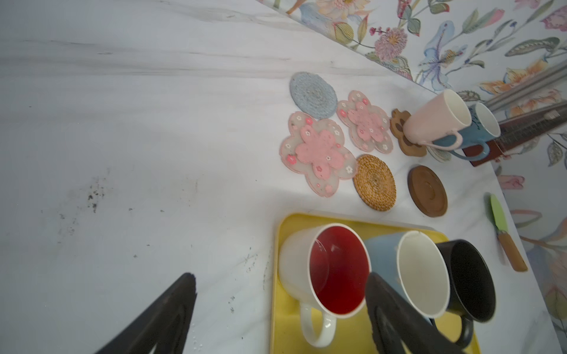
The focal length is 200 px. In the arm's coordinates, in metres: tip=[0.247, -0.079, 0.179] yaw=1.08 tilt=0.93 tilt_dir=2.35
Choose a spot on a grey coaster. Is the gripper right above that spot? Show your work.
Grey coaster: at (314, 95)
Going straight down, the gripper lands at: (224, 273)
Error right in the picture ≈ 0.144 m
Error up in the picture ≈ 0.301 m
Picture right, in the arm's axes = (cos(yaw), sin(yaw)) = (cos(1.08), sin(1.08)) = (0.471, 0.882)
Picture up, in the arm's axes = (-sin(yaw), cos(yaw)) = (-0.882, 0.471)
Move = error right * picture right + error up * picture up = 0.144 * (0.471, 0.882) + 0.301 * (-0.882, 0.471) = (-0.198, 0.269) m
Goal = tip + move = (0.247, -0.079) + (-0.198, 0.269) = (0.049, 0.190) m
Distance to move = sqrt((-0.198)^2 + 0.269^2) = 0.334 m
Lined up (within 0.02 m)? 0.334 >= 0.02, so no
